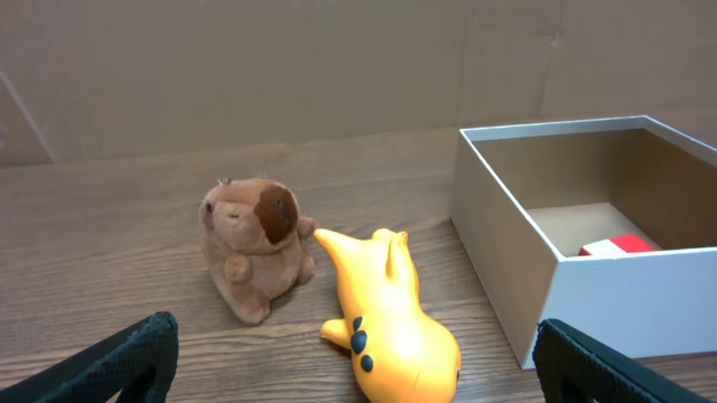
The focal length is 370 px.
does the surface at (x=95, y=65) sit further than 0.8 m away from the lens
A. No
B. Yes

A.

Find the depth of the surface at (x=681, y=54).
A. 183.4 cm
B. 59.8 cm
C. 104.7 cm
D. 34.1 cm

B.

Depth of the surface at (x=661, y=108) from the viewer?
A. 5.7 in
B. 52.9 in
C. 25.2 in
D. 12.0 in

C.

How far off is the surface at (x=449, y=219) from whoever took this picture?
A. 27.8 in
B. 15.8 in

B.

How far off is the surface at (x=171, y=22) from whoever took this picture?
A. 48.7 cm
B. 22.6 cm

A.

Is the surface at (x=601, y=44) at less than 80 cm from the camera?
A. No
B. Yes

B.

